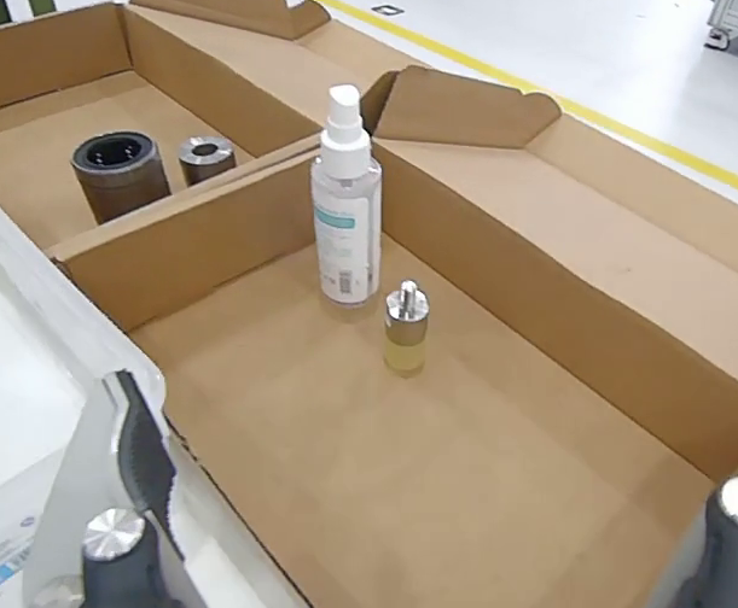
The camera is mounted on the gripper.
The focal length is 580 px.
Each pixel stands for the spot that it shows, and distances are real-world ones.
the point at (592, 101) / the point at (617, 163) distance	1718 mm
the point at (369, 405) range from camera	346 mm
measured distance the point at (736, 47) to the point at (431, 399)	3156 mm
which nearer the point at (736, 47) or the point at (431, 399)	the point at (431, 399)
